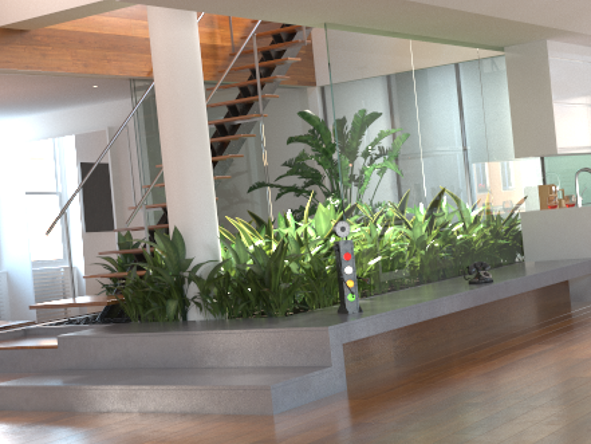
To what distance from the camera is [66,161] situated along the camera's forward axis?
1268 cm

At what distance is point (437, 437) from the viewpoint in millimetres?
5046

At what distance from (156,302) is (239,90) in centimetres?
385

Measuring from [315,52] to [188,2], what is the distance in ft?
18.1

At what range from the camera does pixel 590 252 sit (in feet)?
33.3

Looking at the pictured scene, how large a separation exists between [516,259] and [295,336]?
13.8 feet

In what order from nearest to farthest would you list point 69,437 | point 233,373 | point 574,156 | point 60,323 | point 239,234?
point 69,437 → point 233,373 → point 60,323 → point 239,234 → point 574,156

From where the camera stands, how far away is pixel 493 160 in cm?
1013

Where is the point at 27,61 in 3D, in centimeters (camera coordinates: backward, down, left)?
(-891, -121, 201)

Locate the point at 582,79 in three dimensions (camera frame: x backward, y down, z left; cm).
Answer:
(-1090, -129, -261)

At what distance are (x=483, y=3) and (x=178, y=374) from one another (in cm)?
338

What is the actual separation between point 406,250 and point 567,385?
2.83 meters

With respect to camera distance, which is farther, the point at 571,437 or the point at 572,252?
the point at 572,252

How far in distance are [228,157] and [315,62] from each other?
10.1 ft

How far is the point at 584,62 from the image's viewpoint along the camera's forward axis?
36.2ft

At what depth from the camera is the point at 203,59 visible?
10.7 meters

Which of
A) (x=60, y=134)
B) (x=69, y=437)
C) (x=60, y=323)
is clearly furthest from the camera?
(x=60, y=134)

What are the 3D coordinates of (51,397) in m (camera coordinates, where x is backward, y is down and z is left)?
(-6.89, 1.02, 1.42)

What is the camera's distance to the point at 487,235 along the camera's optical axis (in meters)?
9.90

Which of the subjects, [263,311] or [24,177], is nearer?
[263,311]

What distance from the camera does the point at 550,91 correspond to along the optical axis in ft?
33.7

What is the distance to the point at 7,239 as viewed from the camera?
13.4 metres

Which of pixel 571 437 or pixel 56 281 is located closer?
pixel 571 437
